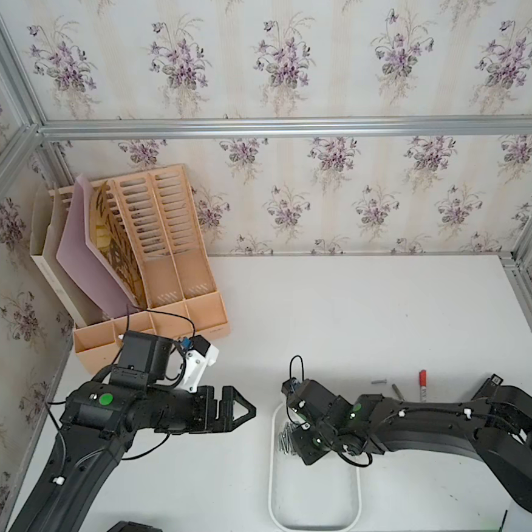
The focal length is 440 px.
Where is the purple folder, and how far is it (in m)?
(78, 256), 0.860 m
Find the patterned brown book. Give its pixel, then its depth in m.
(110, 238), 0.994 m
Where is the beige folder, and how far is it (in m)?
(47, 232), 0.840 m
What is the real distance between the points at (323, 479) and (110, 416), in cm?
49.0
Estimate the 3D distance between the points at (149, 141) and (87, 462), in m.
0.78
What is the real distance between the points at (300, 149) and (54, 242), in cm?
56.5
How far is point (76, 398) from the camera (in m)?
0.51
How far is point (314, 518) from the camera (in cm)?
80.4
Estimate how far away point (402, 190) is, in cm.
112.9
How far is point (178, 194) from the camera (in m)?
1.08
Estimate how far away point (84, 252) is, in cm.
83.6
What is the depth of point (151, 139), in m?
1.02
